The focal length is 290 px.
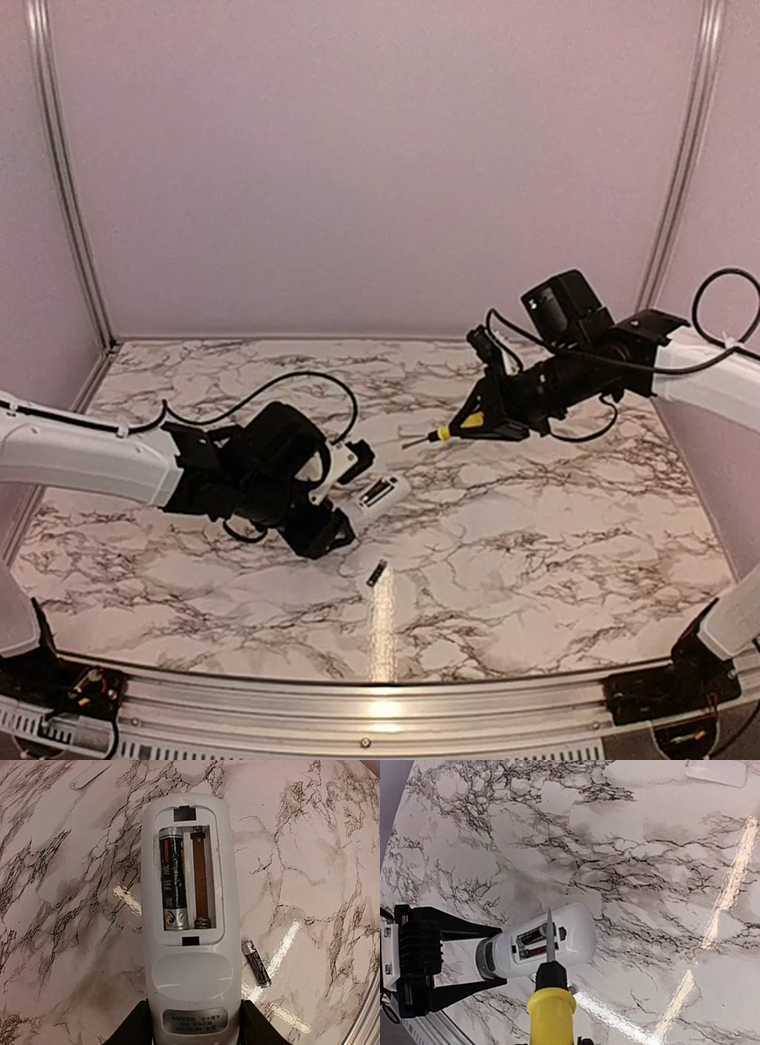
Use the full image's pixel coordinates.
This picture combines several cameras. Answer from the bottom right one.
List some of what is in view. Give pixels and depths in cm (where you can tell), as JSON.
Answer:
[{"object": "small white compartment cover", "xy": [715, 769], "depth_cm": 23.7}, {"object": "yellow-handled screwdriver", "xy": [552, 1032], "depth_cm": 8.8}, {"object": "remote", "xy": [543, 943]}]

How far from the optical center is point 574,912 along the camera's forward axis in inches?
8.44

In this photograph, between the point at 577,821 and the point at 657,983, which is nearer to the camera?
the point at 657,983

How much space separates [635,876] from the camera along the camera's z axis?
27.9cm

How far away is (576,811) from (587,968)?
0.173 meters

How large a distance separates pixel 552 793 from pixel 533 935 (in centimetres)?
19.1

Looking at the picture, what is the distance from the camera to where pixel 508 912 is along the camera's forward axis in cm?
36.0

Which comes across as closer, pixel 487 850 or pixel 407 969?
pixel 407 969

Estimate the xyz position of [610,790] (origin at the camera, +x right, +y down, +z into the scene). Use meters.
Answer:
(0.046, -0.121, 0.297)

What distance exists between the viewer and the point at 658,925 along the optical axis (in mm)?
264

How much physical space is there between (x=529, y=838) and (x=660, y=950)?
0.202 meters

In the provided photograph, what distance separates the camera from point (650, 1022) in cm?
26.0

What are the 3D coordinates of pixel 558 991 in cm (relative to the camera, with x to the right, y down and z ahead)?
(-0.4, 3.3, 10.3)

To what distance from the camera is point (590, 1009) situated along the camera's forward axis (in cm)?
29.3

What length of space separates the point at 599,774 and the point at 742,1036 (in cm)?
30.5

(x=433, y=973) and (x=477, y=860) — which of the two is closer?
(x=433, y=973)

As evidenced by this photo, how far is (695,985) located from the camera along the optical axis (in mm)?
241

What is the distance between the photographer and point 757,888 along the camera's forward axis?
0.717 ft
